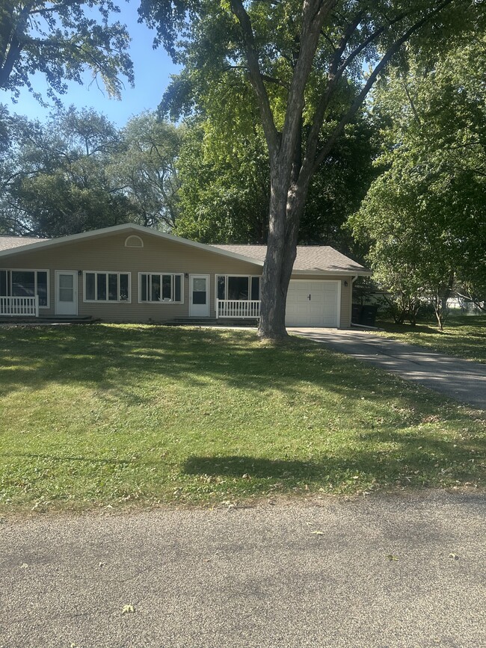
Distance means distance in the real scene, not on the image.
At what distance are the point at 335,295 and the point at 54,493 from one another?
61.0ft

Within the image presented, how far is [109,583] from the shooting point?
3.11 meters

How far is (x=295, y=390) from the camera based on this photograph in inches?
358

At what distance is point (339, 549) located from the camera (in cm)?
354

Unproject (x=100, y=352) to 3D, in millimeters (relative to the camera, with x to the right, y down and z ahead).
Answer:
(-3662, 731, 12844)

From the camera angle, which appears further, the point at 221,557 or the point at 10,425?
the point at 10,425

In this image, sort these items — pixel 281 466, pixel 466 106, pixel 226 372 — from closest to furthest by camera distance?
pixel 281 466
pixel 226 372
pixel 466 106

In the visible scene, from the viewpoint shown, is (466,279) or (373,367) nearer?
(373,367)

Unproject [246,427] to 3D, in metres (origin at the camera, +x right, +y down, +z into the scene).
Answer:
(0.05, 1.46, 7.05)

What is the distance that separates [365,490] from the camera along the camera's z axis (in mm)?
4699

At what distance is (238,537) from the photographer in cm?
375

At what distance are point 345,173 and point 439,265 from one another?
1299 cm

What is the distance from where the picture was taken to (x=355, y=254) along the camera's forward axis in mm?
35562

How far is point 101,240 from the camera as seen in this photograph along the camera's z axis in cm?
2106

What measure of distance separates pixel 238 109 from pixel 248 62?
3251 mm

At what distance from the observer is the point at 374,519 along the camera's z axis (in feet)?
13.4

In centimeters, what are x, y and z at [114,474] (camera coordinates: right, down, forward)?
(-135, 158, 524)

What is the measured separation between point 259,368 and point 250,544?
24.5ft

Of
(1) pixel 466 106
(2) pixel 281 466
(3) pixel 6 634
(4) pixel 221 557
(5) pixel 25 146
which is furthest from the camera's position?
(5) pixel 25 146

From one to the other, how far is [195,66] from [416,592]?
50.0ft

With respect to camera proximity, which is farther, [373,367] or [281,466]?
[373,367]

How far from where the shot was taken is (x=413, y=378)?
1025cm

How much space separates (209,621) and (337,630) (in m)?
0.69
